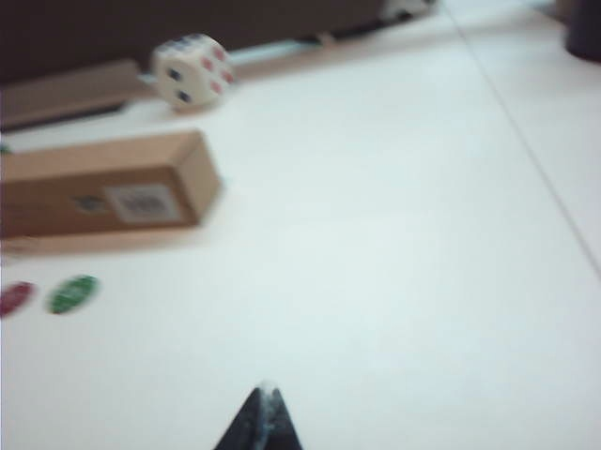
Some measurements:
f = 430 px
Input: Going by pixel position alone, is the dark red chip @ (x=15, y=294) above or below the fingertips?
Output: Above.
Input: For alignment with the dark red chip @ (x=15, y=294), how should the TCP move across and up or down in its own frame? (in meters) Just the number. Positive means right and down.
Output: [-0.238, 0.156]
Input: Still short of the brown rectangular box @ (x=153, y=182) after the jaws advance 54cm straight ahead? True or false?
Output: False.
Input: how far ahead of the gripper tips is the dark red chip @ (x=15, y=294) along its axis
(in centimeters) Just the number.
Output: 20.7
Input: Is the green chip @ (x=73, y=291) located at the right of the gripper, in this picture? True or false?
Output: False.
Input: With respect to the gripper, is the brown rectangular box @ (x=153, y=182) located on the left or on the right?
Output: left
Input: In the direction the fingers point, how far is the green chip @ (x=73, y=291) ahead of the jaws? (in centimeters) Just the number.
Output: 20.0
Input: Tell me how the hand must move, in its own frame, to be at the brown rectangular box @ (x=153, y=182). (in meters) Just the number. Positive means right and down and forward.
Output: [-0.123, 0.075, 0.256]
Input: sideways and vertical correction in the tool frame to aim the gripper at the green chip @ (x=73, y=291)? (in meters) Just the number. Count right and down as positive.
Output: [-0.182, 0.145]
